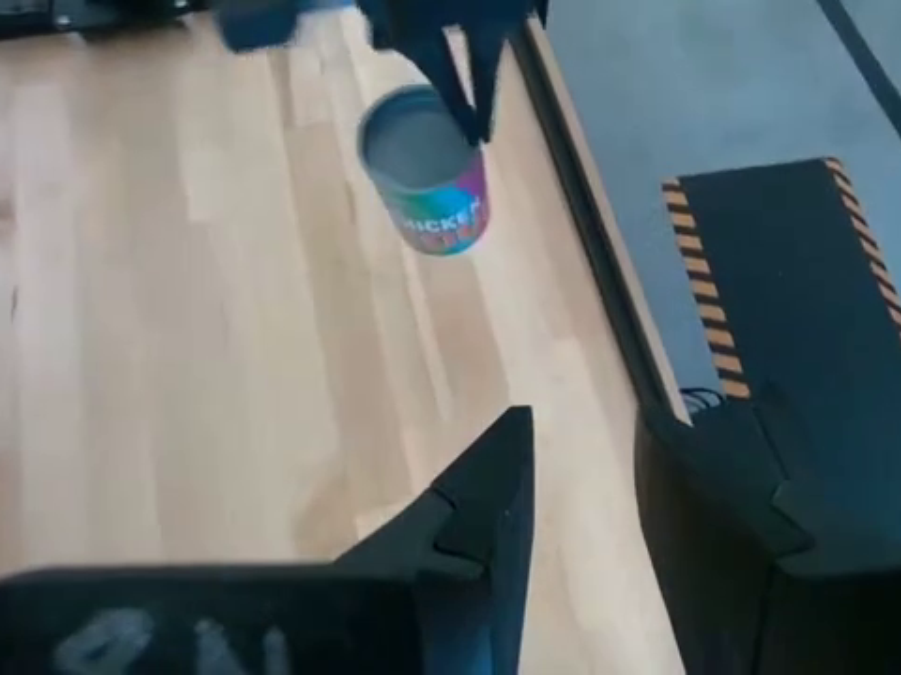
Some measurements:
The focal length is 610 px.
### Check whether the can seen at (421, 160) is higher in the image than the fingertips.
yes

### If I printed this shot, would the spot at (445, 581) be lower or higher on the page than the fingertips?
lower

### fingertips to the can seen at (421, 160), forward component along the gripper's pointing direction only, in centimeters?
23.5 cm

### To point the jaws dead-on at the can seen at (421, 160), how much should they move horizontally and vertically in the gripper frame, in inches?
left 2.6 in, then up 1.2 in

